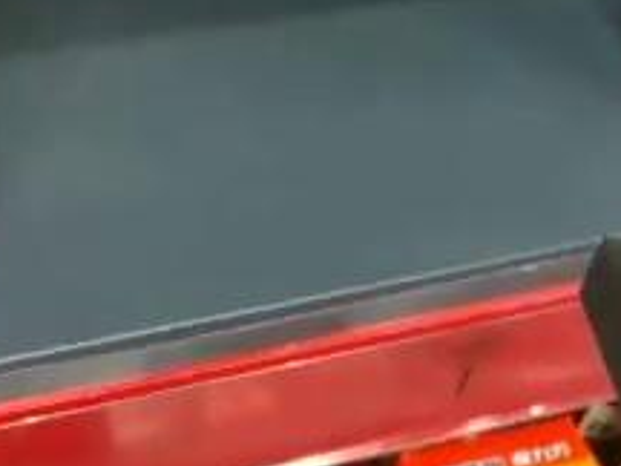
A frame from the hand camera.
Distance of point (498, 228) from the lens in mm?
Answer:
285
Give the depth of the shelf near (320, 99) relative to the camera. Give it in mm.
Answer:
314
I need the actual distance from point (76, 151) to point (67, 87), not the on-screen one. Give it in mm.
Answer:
30
